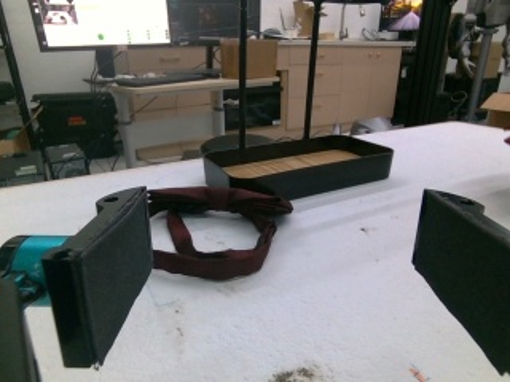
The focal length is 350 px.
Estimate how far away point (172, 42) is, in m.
1.774
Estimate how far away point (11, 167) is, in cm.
136.8
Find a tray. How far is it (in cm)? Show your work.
Position in the image: (348, 169)
Edge pixels: (205, 181), (392, 156)
Span in the image = sqrt((392 - 205)^2 + (181 - 156)^2) = 189 px
True span: about 20.2 cm
Depth = focal length * true span / span in the image = 350 * 20.2 / 189 = 37.4 cm
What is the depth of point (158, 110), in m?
2.357
